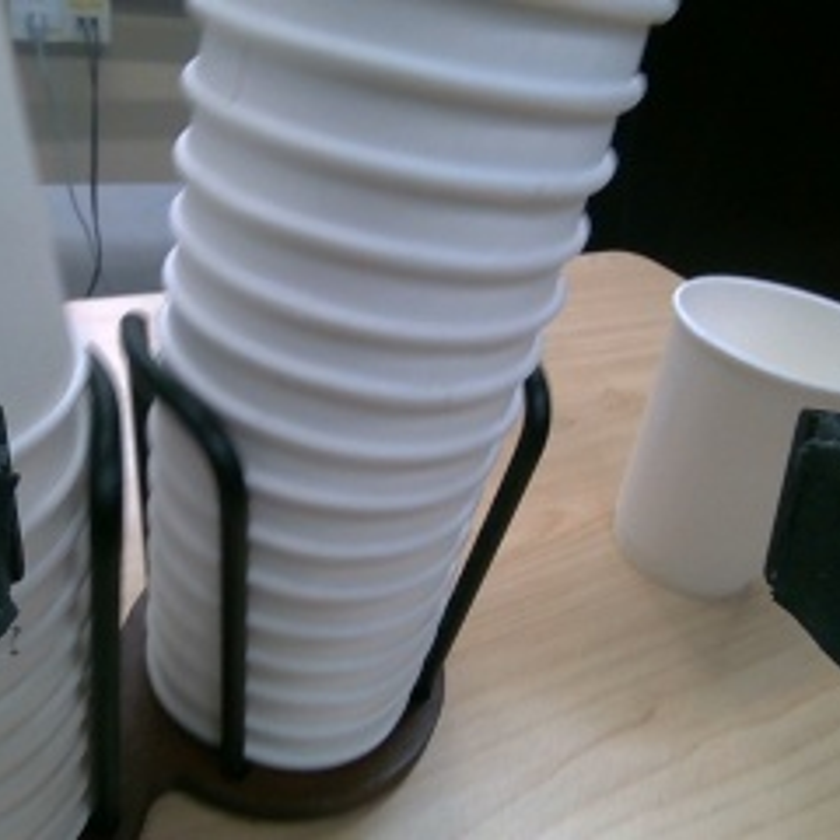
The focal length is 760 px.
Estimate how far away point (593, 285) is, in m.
0.57
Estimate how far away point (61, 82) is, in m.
1.39
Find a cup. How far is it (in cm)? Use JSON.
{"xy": [740, 358], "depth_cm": 25.0}
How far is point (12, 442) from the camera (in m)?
0.10
